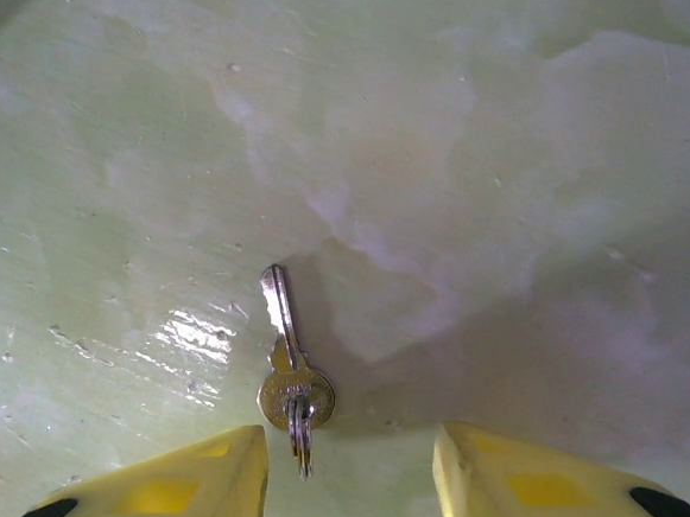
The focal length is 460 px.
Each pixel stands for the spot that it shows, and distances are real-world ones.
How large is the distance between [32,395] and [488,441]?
0.099 metres

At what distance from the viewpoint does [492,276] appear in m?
0.088

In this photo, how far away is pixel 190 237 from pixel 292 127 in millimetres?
30

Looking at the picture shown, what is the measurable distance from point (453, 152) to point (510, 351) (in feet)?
0.130

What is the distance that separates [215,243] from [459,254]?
0.158ft

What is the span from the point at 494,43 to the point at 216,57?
5.1cm

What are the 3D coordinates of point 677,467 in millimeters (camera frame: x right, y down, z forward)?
(64, 41, 88)

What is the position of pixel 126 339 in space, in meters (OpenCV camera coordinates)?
(-0.047, 0.018, 0.099)

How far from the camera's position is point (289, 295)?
93 millimetres

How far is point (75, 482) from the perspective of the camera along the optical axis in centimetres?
10.5

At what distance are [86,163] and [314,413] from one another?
0.228 ft

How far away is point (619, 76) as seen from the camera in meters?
0.080

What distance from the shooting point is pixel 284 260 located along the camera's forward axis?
92mm

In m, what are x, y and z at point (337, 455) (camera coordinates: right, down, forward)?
(-0.001, 0.042, 0.096)

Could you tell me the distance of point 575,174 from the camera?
0.083m

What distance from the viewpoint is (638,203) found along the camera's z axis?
8.3 centimetres

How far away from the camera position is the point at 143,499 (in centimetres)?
7.0

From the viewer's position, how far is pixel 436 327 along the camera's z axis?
0.296ft
